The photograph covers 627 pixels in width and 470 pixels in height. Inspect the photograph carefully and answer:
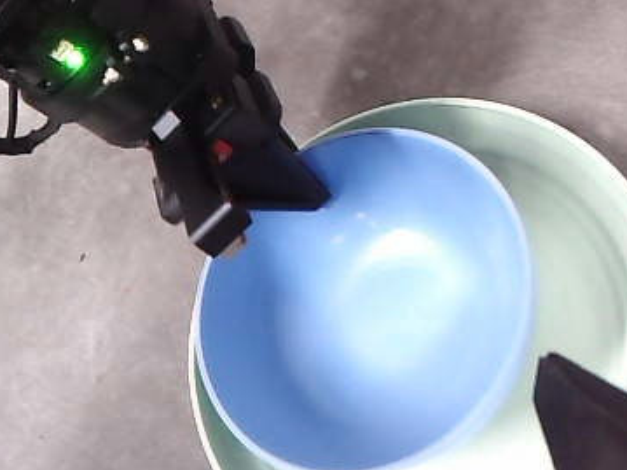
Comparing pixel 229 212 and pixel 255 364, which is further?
pixel 255 364

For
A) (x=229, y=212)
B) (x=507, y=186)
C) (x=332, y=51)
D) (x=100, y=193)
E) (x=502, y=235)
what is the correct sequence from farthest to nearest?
(x=100, y=193), (x=332, y=51), (x=507, y=186), (x=502, y=235), (x=229, y=212)

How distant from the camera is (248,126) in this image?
0.282 metres

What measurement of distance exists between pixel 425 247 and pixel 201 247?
0.113 meters

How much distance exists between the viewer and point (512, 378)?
26.9 cm

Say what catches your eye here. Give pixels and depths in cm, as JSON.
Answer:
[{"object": "plate", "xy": [599, 282], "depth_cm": 32.0}, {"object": "bowl", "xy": [372, 301], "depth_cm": 35.1}]

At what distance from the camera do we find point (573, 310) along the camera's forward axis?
1.053 feet

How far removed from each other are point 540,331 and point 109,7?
0.206 m

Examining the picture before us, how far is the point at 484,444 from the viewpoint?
317 mm

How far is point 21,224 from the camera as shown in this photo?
47.5 centimetres

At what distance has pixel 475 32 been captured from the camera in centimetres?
38.5

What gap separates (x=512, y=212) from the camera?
0.910 ft

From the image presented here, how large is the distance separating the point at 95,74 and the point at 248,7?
8.67 inches

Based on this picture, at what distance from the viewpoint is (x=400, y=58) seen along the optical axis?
398 mm

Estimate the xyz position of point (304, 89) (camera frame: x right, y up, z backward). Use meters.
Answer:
(-0.005, 0.077, -0.417)

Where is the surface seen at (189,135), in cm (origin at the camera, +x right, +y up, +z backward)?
(-4.5, 3.6, -28.4)

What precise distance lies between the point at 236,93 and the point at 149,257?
0.550ft

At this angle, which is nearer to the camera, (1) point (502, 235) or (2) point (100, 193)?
(1) point (502, 235)
